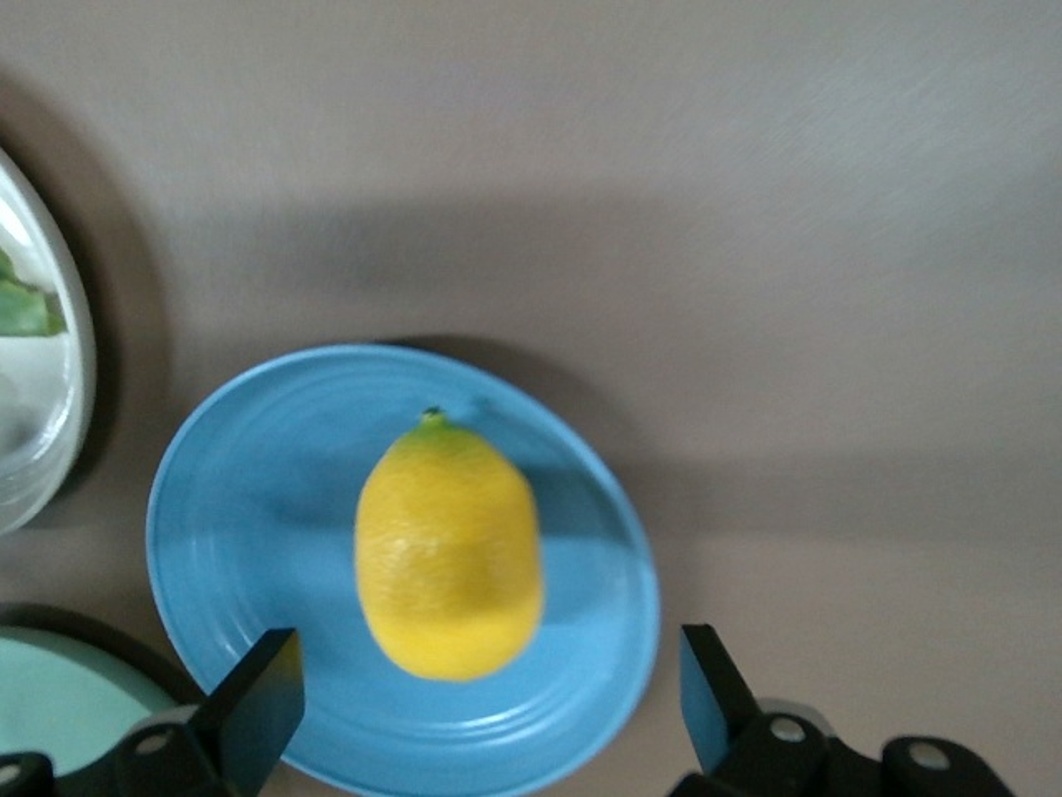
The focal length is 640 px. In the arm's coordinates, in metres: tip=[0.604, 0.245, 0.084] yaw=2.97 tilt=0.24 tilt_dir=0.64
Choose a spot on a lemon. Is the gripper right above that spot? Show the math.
Lemon: at (448, 552)
Where the gripper would land: (524, 544)
Gap right in the image ≈ -0.021 m
Gap up in the image ≈ 0.003 m
Image right, in the arm's axes = (cos(yaw), sin(yaw)) = (cos(2.97), sin(2.97)) = (-0.985, 0.171)
Image up, in the arm's axes = (-sin(yaw), cos(yaw)) = (-0.171, -0.985)
Move = gap right × image right + gap up × image up = -0.021 × (-0.985, 0.171) + 0.003 × (-0.171, -0.985) = (0.020, -0.007) m
Goal = tip + move = (0.604, 0.245) + (0.020, -0.007) = (0.624, 0.238) m
Distance to move = √(0.020² + (-0.007)²) = 0.021 m
Lined up (within 0.02 m)? 0.021 ≥ 0.02, so no
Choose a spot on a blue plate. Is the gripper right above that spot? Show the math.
Blue plate: at (581, 498)
Where the gripper would land: (524, 544)
Gap right in the image ≈ 0.016 m
Gap up in the image ≈ 0.003 m
Image right, in the arm's axes = (cos(yaw), sin(yaw)) = (cos(2.97), sin(2.97)) = (-0.985, 0.171)
Image up, in the arm's axes = (-sin(yaw), cos(yaw)) = (-0.171, -0.985)
Move = gap right × image right + gap up × image up = 0.016 × (-0.985, 0.171) + 0.003 × (-0.171, -0.985) = (-0.016, 0.000) m
Goal = tip + move = (0.604, 0.245) + (-0.016, 0.000) = (0.588, 0.245) m
Distance to move = √((-0.016)² + 0.000²) = 0.016 m
Lined up (within 0.02 m)? 0.016 < 0.02, so yes
